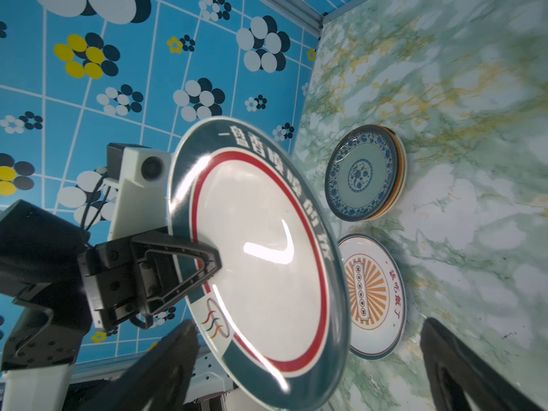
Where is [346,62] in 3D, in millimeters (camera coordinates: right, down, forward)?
(156, -282, 465)

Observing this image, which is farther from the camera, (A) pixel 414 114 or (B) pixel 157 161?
(A) pixel 414 114

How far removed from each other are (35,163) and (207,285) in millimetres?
552

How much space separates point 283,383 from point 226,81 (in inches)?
24.63

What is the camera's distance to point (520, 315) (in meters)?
0.20

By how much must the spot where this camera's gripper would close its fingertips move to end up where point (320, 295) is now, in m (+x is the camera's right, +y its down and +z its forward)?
(0.012, -0.006, 0.021)

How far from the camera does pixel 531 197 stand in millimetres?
196

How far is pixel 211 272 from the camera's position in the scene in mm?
193

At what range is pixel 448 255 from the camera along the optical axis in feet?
0.84

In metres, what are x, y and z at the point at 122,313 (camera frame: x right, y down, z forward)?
(-0.123, 0.084, 0.210)

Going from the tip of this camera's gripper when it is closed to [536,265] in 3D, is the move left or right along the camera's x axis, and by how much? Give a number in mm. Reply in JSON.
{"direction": "right", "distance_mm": 236}

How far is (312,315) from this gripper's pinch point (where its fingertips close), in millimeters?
32

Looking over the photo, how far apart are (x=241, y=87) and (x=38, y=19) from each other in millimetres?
373

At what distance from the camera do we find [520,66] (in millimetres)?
212

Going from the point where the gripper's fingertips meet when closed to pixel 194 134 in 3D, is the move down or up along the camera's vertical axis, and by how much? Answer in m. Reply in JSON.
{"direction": "up", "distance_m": 0.094}

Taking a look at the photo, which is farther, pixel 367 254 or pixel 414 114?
pixel 367 254

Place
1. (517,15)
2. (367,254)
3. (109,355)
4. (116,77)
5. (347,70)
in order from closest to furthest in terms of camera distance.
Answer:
1. (517,15)
2. (367,254)
3. (347,70)
4. (116,77)
5. (109,355)

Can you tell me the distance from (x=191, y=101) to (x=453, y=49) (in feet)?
1.79

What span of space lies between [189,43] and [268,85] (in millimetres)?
204

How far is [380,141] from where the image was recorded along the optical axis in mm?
329

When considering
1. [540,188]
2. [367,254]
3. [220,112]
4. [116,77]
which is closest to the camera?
[540,188]

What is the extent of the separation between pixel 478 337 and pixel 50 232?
43.9 centimetres

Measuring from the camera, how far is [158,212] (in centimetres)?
23.1

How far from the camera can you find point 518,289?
19.9 centimetres

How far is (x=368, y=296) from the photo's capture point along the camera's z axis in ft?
1.15

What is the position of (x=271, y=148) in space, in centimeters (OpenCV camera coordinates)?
(0.0, -2.7, 11.5)

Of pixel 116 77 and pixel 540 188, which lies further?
pixel 116 77
